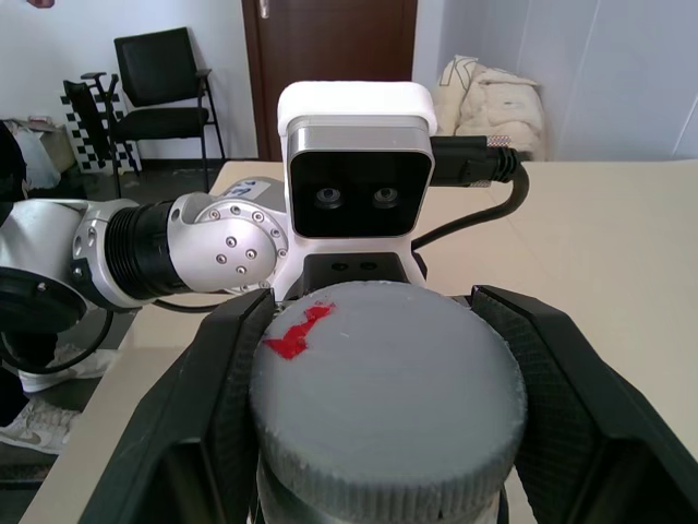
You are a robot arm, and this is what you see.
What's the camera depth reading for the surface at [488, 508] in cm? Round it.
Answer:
7
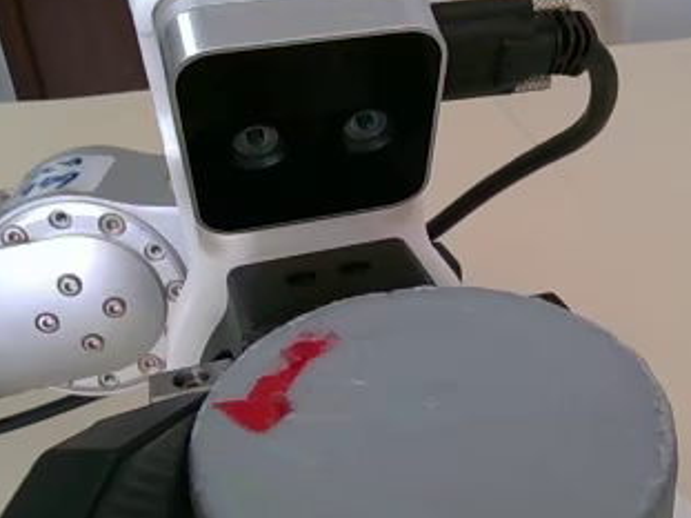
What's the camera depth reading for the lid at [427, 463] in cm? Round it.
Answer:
8
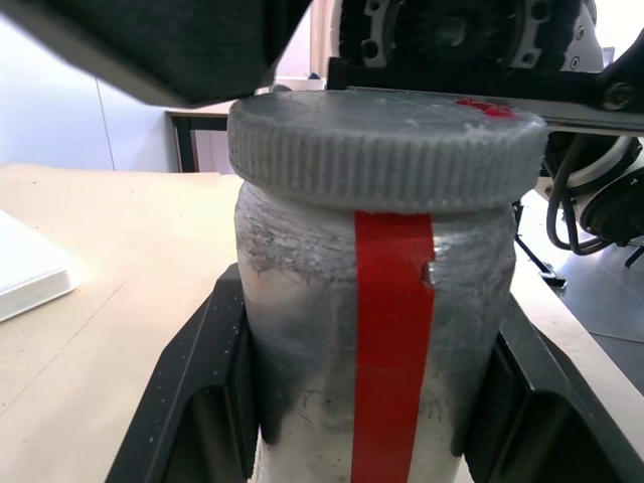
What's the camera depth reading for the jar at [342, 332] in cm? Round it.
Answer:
6
